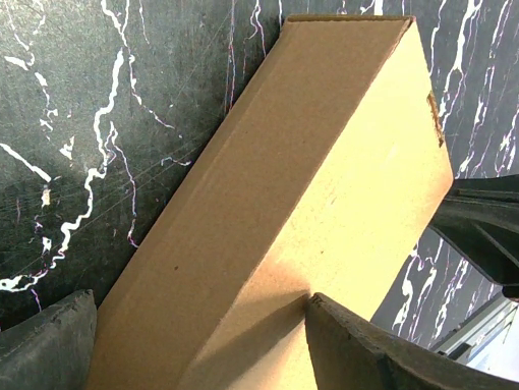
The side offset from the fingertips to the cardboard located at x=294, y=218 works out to 1.1 inches right.
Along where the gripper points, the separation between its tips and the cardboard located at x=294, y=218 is 0.2 inches.
